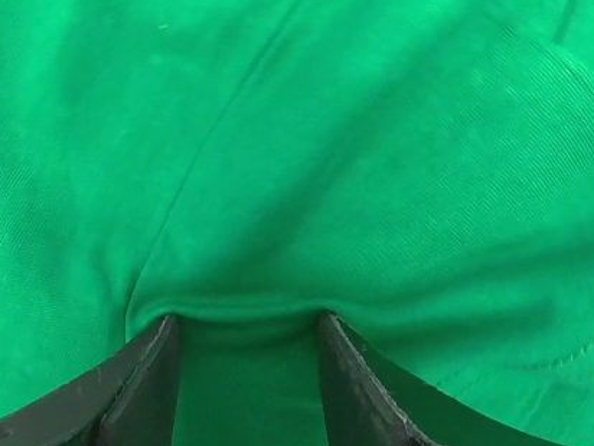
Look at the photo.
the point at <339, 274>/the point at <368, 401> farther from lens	point at <339, 274>
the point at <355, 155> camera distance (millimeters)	137
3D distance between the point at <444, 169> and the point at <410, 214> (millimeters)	13
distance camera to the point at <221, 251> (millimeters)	138
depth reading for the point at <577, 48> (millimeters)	135
